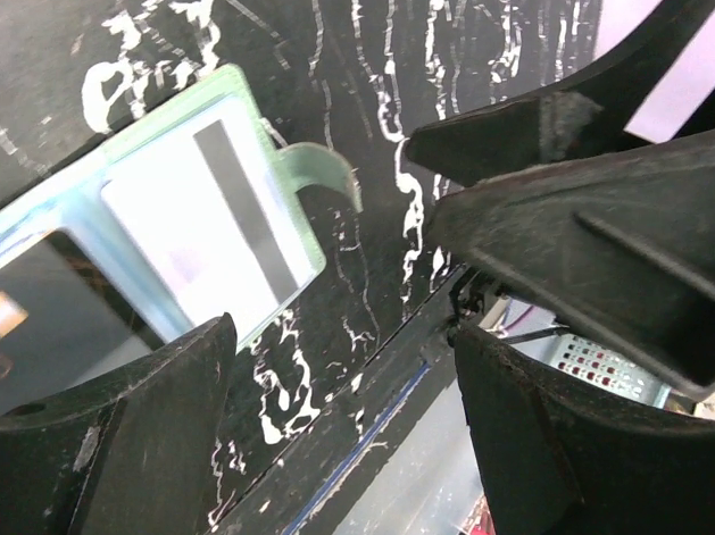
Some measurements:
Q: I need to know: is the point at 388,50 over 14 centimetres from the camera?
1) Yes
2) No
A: 1)
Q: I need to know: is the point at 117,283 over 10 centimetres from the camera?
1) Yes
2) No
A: 1)
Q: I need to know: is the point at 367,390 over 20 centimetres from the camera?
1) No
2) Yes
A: 2)
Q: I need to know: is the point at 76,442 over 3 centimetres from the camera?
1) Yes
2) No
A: 1)
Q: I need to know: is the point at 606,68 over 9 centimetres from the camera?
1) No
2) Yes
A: 2)
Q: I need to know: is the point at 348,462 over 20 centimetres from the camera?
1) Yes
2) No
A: 1)
